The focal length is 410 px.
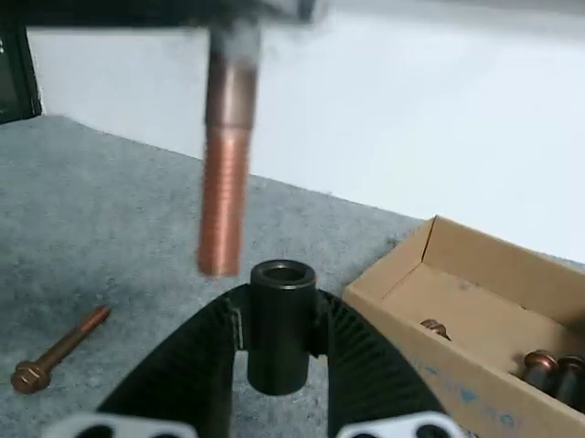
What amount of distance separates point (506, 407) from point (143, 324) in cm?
23.8

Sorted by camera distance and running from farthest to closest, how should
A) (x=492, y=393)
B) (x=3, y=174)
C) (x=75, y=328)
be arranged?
(x=3, y=174)
(x=75, y=328)
(x=492, y=393)

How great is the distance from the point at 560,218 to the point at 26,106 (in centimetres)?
76.1

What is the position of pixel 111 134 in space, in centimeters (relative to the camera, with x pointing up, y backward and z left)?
(13.1, -63.7, 29.5)

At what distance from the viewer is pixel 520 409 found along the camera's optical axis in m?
0.216

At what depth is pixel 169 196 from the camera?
0.476 meters

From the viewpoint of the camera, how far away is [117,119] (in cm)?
61.8

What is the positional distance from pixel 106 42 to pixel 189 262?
0.384 metres

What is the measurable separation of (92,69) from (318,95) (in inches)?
13.94

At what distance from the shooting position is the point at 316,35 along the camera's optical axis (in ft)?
1.463

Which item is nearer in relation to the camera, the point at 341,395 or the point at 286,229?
the point at 341,395

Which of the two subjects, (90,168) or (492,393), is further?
(90,168)

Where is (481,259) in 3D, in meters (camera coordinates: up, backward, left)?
(-0.035, -0.361, -0.156)

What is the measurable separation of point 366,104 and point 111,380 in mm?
356

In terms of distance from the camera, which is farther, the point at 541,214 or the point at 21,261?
the point at 541,214

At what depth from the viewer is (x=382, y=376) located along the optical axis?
0.089 m

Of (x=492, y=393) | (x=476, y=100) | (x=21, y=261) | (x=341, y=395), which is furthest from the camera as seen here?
(x=476, y=100)

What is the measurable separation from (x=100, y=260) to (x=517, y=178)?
40.9 cm

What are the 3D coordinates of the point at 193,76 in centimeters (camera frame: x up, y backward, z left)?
(18.5, -53.2, 14.1)

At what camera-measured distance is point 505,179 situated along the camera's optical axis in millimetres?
428

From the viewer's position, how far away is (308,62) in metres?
0.461

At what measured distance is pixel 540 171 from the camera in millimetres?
412

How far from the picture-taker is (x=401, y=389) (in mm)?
86
